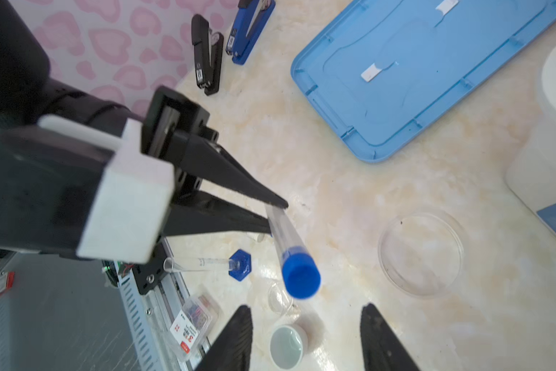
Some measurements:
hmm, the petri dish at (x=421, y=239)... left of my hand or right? right
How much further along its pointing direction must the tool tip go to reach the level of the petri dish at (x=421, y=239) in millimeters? 169
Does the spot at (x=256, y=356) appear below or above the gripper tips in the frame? Below.
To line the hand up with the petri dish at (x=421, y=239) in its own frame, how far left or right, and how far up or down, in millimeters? right by 143; down by 104
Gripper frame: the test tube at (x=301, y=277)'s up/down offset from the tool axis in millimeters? up by 11
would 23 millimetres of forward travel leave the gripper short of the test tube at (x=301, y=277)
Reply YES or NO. NO.
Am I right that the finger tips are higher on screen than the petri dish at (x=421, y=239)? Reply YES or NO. NO.
